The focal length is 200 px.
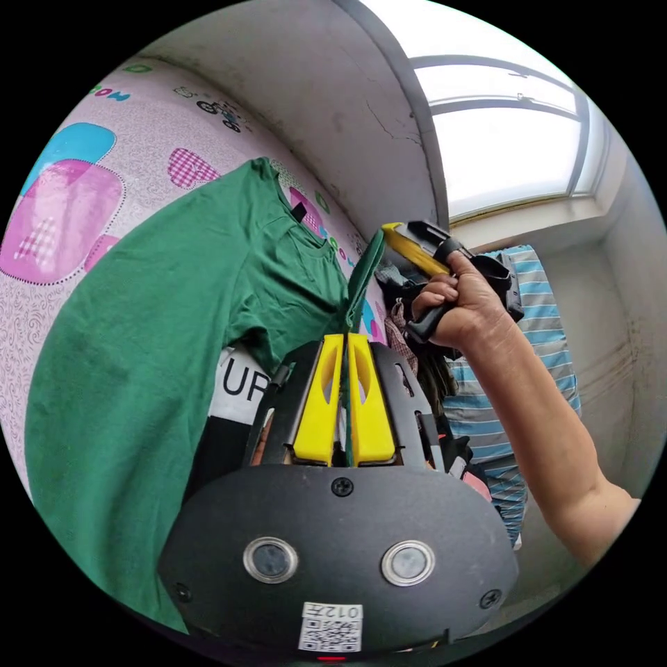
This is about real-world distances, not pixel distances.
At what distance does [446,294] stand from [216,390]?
0.737ft

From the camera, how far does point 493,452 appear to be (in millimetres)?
663

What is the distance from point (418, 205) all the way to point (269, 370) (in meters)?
0.846

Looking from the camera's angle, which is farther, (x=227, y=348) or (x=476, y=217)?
(x=476, y=217)

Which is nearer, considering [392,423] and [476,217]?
[392,423]

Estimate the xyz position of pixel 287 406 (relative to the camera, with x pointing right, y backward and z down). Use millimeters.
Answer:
(-20, -76, 28)

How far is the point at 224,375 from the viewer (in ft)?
0.438

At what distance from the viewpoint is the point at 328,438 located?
6.5 cm

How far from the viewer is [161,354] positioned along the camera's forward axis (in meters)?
0.091

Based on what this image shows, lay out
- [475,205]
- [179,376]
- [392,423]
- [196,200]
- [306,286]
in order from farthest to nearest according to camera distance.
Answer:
[475,205], [306,286], [196,200], [179,376], [392,423]

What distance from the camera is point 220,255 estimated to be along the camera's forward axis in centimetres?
15.0

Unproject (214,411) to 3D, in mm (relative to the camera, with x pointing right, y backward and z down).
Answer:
(-86, -117, 52)

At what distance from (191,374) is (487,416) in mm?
1048

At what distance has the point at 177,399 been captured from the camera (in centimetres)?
9.2

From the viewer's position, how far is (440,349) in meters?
0.614

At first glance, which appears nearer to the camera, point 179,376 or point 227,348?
point 179,376

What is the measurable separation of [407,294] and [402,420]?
2.275 feet

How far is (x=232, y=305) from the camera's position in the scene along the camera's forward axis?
0.150 meters

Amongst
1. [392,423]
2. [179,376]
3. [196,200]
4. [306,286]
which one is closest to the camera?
[392,423]

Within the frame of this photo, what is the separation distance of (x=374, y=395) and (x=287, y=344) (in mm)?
145

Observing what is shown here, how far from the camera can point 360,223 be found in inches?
29.14

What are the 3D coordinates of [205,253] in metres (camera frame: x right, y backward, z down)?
(-0.111, -0.136, -0.073)

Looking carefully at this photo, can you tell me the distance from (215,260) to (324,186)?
24.30 inches
